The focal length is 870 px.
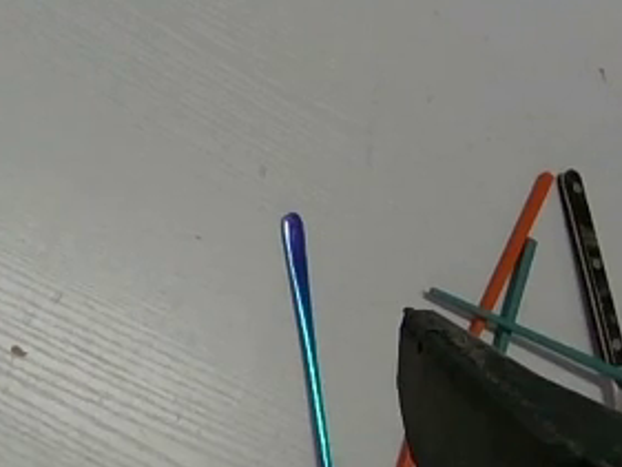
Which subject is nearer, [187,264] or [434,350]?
[434,350]

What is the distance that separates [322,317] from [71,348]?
0.126 m

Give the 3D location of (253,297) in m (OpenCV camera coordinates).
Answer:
(-0.028, 0.031, 0.418)

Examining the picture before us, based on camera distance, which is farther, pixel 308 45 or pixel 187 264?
pixel 308 45

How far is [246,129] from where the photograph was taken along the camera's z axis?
44.2 centimetres

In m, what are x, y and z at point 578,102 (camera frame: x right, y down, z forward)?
(0.162, -0.080, 0.560)

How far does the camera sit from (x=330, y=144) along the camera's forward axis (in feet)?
1.521

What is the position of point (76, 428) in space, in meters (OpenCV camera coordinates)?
(-0.100, 0.083, 0.361)

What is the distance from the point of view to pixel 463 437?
117mm

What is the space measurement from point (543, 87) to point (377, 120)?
0.126 metres

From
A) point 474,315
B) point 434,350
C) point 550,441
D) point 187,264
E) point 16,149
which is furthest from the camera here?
point 474,315

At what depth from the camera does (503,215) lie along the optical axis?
1.659 feet

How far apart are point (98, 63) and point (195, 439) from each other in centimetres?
18.4

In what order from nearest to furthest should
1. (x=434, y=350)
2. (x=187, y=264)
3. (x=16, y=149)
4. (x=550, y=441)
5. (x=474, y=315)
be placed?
1. (x=550, y=441)
2. (x=434, y=350)
3. (x=16, y=149)
4. (x=187, y=264)
5. (x=474, y=315)

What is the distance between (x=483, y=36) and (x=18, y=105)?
286 mm

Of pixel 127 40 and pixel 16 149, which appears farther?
pixel 127 40

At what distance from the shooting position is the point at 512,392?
0.107m

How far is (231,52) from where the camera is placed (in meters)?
0.450

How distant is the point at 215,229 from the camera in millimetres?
418

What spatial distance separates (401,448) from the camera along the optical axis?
0.434m

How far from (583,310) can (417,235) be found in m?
0.112

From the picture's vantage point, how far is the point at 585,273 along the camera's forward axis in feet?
1.690

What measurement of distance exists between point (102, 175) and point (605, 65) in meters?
0.345
